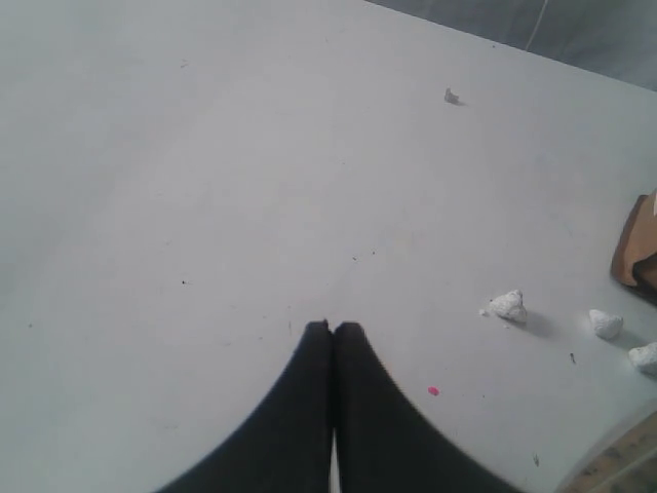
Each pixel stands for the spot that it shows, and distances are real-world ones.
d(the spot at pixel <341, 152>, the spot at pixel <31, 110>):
232mm.
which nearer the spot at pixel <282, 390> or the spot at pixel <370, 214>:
The spot at pixel <282, 390>.
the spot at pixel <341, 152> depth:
410mm.
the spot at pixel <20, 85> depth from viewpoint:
393mm.
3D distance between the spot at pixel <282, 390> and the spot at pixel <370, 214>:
281mm.
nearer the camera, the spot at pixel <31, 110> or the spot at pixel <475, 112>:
The spot at pixel <31, 110>.
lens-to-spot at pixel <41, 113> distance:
373mm.
